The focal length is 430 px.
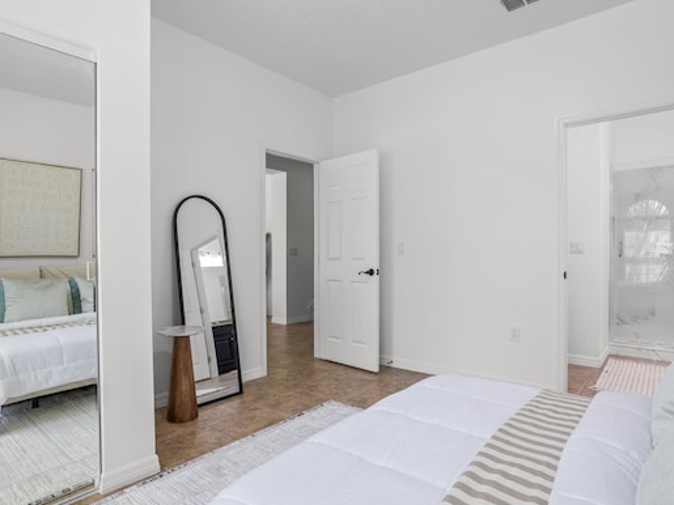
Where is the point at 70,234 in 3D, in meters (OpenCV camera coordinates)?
(-1.23, -0.08, 1.93)

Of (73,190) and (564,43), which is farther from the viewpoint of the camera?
(564,43)

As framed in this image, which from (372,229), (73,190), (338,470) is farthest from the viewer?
(372,229)

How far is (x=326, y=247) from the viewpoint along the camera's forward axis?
14.8ft

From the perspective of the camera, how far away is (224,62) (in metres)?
3.61

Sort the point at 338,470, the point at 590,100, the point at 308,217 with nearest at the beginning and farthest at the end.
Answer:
the point at 338,470, the point at 590,100, the point at 308,217

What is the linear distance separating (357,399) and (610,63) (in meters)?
3.08

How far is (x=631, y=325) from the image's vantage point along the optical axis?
486 cm

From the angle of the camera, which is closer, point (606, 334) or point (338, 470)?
point (338, 470)

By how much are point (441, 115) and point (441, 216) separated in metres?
0.92

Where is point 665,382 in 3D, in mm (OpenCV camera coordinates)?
(937, 372, 1230)

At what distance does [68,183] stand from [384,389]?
2.71 metres

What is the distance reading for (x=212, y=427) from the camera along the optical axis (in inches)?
108

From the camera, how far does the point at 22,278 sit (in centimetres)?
181

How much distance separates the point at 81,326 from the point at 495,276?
303cm

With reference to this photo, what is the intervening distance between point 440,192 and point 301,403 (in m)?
2.22

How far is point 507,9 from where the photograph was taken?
10.1 ft

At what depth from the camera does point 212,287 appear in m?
3.43

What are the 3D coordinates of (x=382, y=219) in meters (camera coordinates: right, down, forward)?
(0.46, -0.34, 4.33)

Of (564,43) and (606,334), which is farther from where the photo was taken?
(606,334)

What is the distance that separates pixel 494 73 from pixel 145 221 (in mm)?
3057

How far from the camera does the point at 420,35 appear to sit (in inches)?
135

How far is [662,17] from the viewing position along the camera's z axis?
9.52ft
